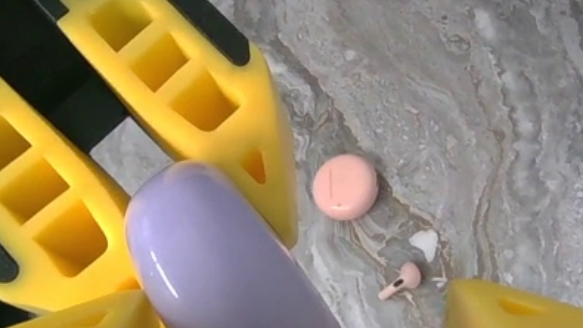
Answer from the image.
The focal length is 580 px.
- Which way should I jog the tool to line it up with the wireless bluetooth earbuds located at x=399, y=284, left or right?
[1] right
[2] left
- [1] right
- What's the distance from my viewpoint to the wireless bluetooth earbuds located at x=399, y=284?
[1] 19 centimetres
[2] 37 centimetres
- [2] 37 centimetres
